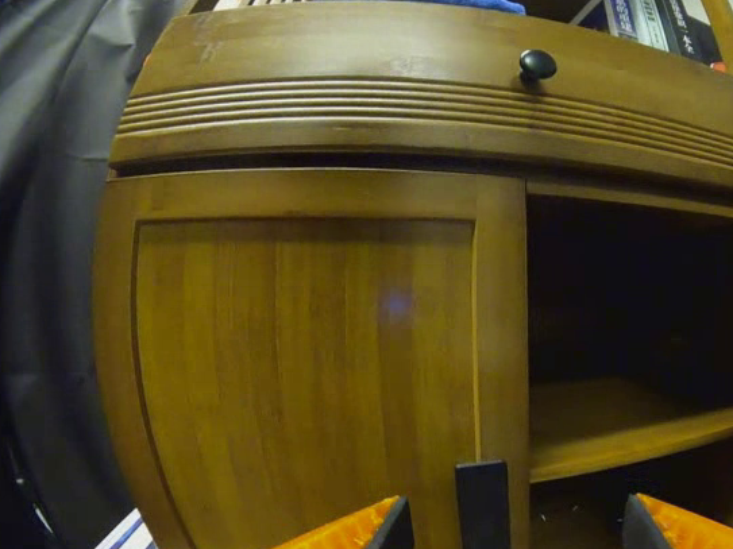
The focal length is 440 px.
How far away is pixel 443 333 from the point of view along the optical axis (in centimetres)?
24.2

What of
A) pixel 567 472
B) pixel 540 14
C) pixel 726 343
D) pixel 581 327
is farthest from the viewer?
pixel 540 14

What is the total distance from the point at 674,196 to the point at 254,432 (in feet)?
1.10

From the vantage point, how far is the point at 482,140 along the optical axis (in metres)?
0.24

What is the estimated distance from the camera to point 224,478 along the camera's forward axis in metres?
0.23

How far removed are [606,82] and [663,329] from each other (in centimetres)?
33.3

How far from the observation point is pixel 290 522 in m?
0.23

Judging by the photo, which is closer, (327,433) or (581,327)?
(327,433)

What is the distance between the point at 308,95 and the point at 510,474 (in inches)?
11.69

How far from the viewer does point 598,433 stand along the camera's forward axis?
28.0 centimetres

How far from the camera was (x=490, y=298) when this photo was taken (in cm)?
24.3

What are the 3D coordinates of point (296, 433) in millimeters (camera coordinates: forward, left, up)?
(237, 47, -102)

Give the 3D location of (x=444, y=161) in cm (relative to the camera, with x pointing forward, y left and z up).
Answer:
(25.0, -4.3, 7.8)

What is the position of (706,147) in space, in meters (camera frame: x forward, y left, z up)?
(0.245, -0.250, 0.123)

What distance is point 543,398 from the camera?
407mm

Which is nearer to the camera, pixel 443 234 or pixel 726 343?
pixel 443 234

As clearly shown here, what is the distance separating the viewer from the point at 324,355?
23.9 centimetres

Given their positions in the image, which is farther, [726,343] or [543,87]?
[726,343]

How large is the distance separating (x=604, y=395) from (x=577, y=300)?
0.18 m

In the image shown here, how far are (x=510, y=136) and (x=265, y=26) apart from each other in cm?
20.4

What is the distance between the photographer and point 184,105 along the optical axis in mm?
247

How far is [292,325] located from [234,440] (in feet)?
0.28

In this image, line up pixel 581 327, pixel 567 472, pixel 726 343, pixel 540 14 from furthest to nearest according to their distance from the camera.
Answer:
1. pixel 540 14
2. pixel 581 327
3. pixel 726 343
4. pixel 567 472
